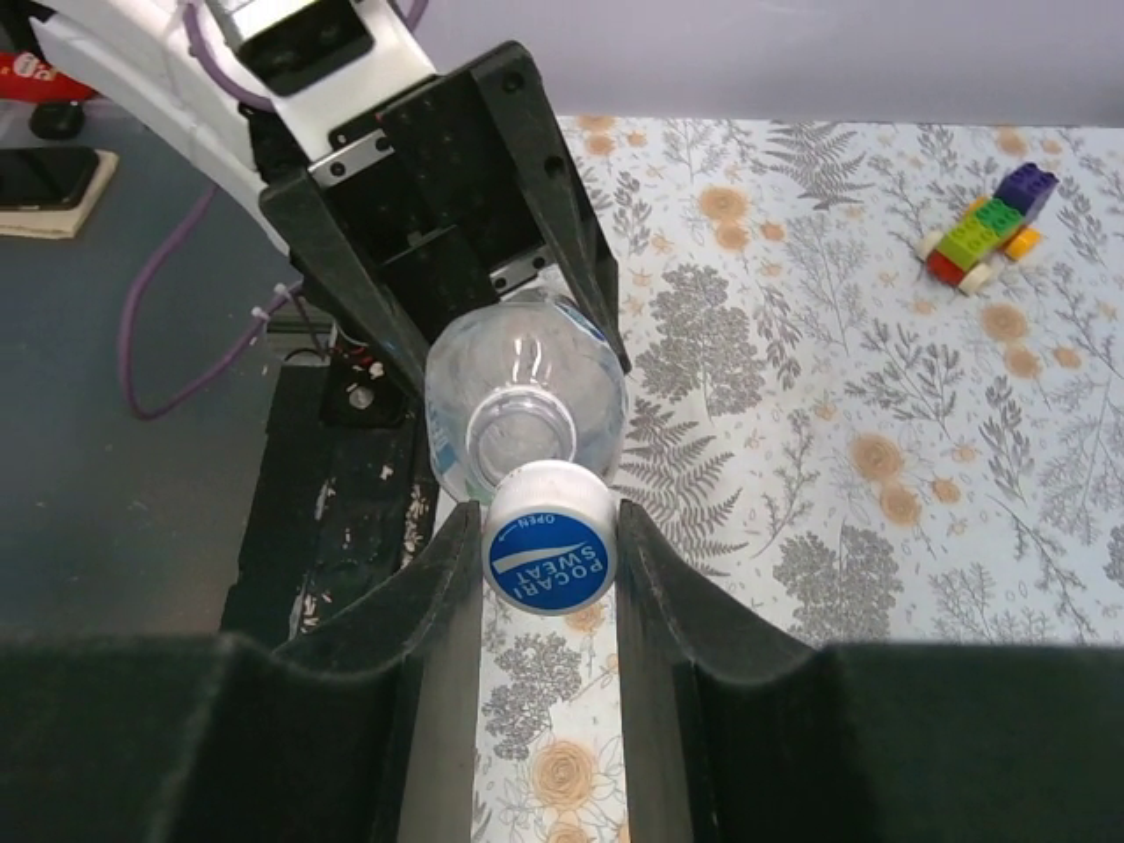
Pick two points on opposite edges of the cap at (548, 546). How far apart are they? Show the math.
Physical span: about 3.2 cm
Edges: (547, 614), (551, 461)
Apparent span = sqrt((551 - 547)^2 + (614 - 461)^2) = 153 px
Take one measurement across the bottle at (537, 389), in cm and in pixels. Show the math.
Physical span: about 6.3 cm
Edges: (427, 412), (623, 373)
Apparent span = sqrt((623 - 427)^2 + (412 - 373)^2) = 200 px
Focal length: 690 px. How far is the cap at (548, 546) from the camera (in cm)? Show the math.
Distance from the camera = focal length * physical span / apparent span = 690 * 3.2 / 153 = 14.4 cm
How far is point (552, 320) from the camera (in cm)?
20.7
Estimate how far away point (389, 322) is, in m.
0.261
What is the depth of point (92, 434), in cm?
56.6
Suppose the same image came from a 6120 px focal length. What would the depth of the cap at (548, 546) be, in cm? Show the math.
Distance from the camera = focal length * physical span / apparent span = 6120 * 3.2 / 153 = 128.0 cm
